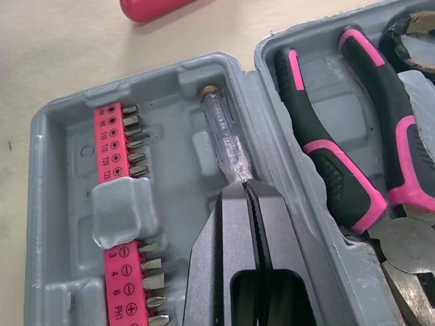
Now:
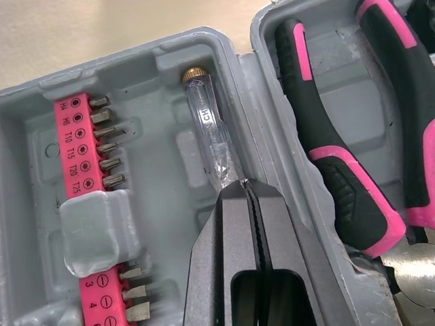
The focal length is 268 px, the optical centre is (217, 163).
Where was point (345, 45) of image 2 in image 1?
[331, 70]
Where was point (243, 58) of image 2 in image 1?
[248, 74]
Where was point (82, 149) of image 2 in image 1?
[114, 144]
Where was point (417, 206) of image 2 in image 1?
[395, 187]
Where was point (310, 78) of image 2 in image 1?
[302, 89]
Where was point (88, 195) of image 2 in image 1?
[117, 180]
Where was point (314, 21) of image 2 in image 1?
[305, 50]
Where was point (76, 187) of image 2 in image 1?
[107, 174]
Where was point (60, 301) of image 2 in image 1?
[84, 277]
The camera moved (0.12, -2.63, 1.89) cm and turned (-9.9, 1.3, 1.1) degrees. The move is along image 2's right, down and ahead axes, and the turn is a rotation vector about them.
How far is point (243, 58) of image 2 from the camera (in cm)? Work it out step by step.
Same point in image 1: (248, 74)
Lens distortion: small
Without the rotation = (248, 74) rotated by (9.9, -1.3, -1.1) degrees = (242, 19)
Disparity in y = 19 - 58 = -39 px
Pixels from centre = 19 - 163 = -144 px
Depth = (focal length * move down - pixels from centre * move ahead) / disparity = (268 * (-2.63) - (-144) * 1.89) / (-39) = (-704.84 - (-272.16)) / (-39) = -432.68 / (-39) = 11.1 cm
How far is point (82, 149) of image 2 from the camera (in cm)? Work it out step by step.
Same point in image 1: (114, 144)
Lens distortion: small
Without the rotation = (114, 144) rotated by (9.9, -1.3, -1.1) degrees = (103, 98)
Disparity in y = 98 - 149 = -51 px
Pixels from centre = 98 - 163 = -65 px
Depth = (focal length * move down - pixels from centre * move ahead) / disparity = (268 * (-2.63) - (-65) * 1.89) / (-51) = (-704.84 - (-122.85)) / (-51) = -581.99 / (-51) = 11.4 cm
